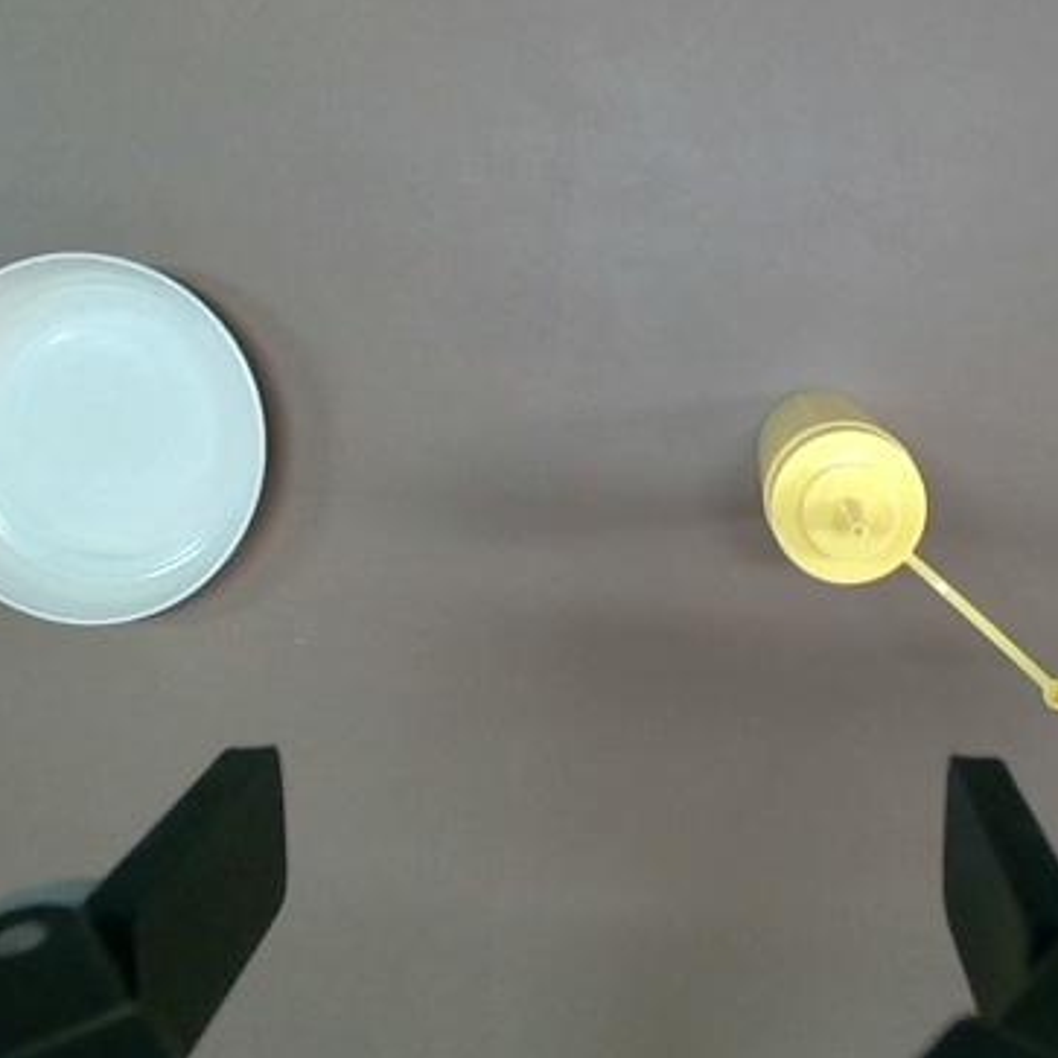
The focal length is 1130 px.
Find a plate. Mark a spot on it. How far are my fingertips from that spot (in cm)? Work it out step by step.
Where the fingertips would meet: at (623, 782), depth ≈ 16.4 cm
Plate: at (80, 403), depth ≈ 60.8 cm
Ahead = object depth - fingertip depth = 60.8 - 16.4 = 44.4 cm
Right of the fingertips ≈ -32.4 cm
Down from the fingertips ≈ -4.3 cm
Distance = √(ahead² + right² + down²) = √(44.4² + (-32.4)² + (-4.3)²) = 55.1 cm
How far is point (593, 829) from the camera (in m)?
0.622
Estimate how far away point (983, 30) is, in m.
0.587
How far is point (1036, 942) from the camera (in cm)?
11.3
